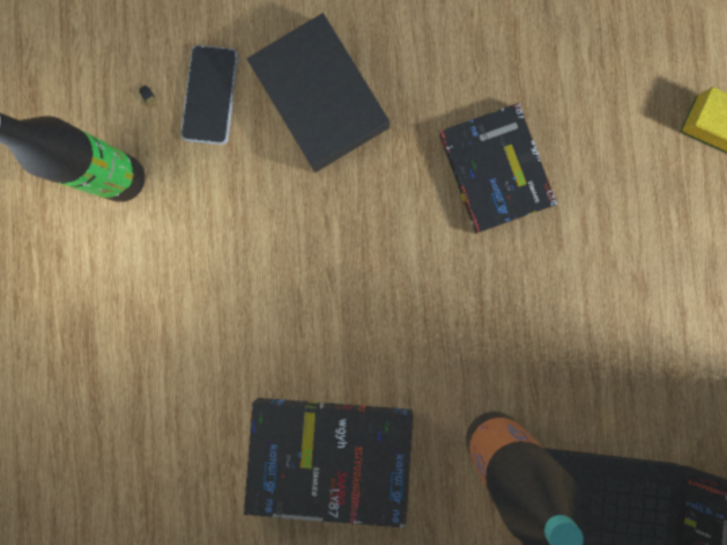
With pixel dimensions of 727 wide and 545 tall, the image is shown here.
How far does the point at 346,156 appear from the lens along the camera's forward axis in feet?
2.69

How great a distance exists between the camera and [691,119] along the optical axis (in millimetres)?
781

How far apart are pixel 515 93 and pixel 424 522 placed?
66.2cm

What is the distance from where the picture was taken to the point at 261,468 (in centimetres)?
77.8

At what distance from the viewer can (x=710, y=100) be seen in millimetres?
763

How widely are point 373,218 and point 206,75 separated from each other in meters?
0.34

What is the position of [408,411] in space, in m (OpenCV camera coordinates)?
(0.067, 0.204, 0.788)

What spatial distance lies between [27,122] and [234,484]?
0.56 metres

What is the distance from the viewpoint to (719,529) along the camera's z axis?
28.70 inches

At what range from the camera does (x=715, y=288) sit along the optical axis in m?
0.80

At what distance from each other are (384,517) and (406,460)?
3.37 inches

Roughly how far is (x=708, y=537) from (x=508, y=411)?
31.0cm

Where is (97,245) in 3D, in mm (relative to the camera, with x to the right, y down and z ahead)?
(-410, -42, 831)

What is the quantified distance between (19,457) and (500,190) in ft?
2.73

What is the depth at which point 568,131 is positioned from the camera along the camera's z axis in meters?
0.81

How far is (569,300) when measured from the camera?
802 millimetres

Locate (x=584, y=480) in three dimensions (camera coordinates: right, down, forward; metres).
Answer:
(0.323, 0.304, 0.783)

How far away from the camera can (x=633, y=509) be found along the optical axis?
77.8 cm
